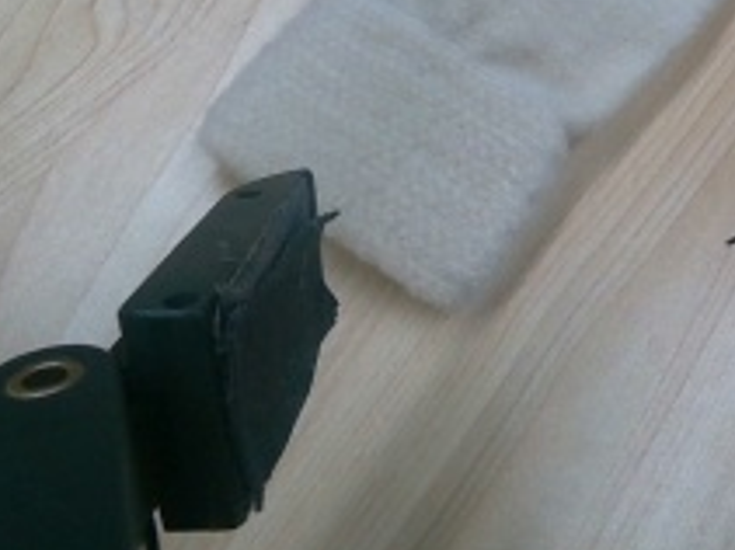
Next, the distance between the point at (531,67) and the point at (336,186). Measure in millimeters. The point at (336,186) lies at a distance from the point at (531,67) of about 54 mm.
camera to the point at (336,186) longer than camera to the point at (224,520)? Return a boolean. true
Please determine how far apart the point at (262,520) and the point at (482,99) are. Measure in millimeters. In the real scene, the point at (262,520) and the point at (482,99) are separated by 101 mm, point to point.
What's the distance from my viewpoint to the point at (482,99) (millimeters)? From the lens, the point at (482,99) is about 170 mm away.
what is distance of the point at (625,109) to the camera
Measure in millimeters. The camera is separated from the point at (625,109) by 186 mm.
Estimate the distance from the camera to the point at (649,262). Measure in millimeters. The photo places the point at (649,262) at a depth of 177 mm.
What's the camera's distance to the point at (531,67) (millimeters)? The point at (531,67) sits 173 mm from the camera.
